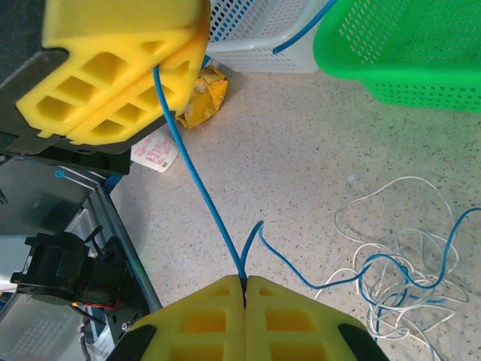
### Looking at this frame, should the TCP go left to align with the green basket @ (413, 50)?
no

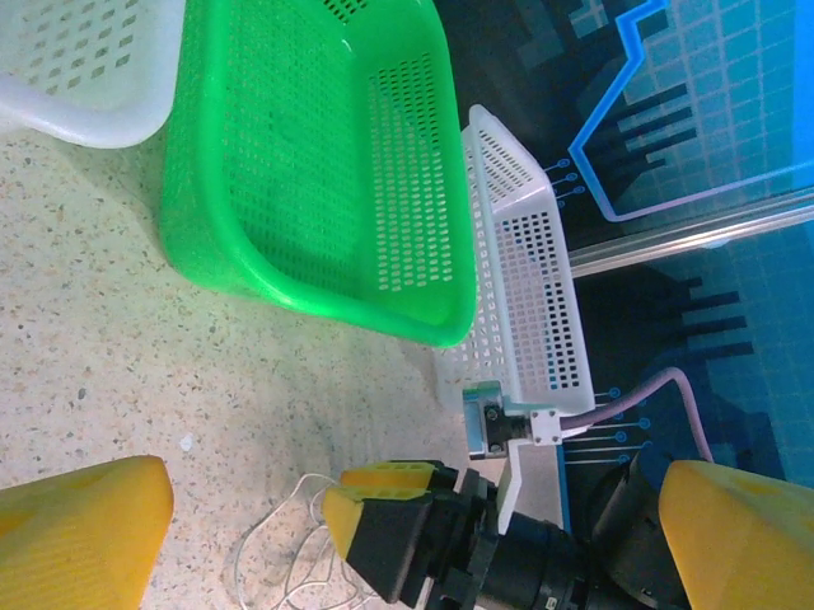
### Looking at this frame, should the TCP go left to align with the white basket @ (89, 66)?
yes

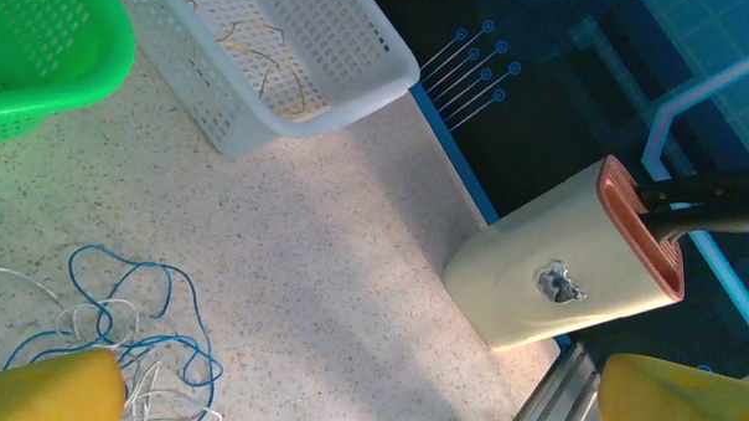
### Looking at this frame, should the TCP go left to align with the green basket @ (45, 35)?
yes

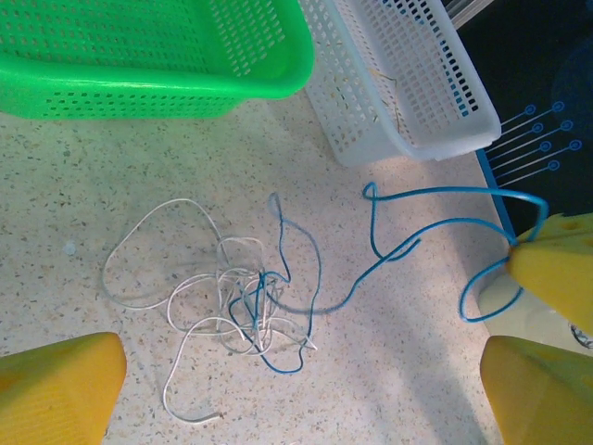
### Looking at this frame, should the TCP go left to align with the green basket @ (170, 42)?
yes

